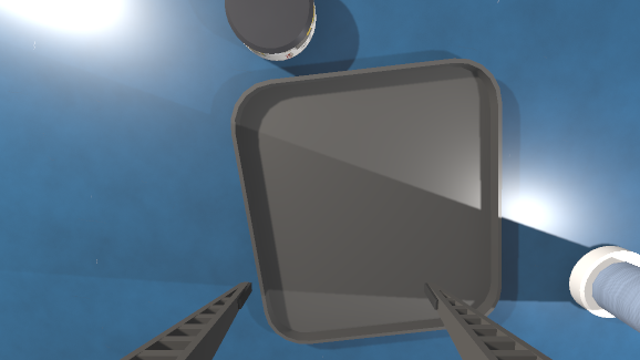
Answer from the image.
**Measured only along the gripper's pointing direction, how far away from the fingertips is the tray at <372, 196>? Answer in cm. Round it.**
21 cm.

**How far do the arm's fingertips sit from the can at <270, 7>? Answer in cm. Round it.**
27 cm.

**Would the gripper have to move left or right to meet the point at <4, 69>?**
Left.

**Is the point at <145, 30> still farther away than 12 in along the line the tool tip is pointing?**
No.

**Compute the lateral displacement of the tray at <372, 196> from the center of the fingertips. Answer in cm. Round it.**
4 cm right.

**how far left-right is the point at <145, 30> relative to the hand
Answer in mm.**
204 mm left.

